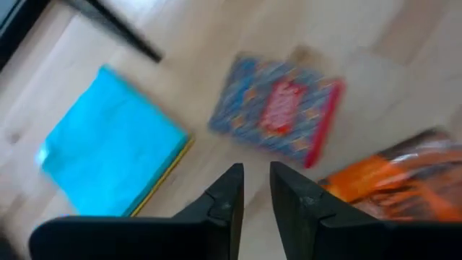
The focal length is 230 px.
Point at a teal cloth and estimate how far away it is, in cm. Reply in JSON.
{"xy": [109, 162], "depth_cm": 22.1}
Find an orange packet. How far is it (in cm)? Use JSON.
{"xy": [390, 181], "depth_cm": 16.5}
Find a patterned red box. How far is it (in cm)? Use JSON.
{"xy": [278, 119], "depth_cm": 16.0}
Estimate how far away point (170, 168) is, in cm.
21.9
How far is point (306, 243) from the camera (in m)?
0.065
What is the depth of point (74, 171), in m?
0.230
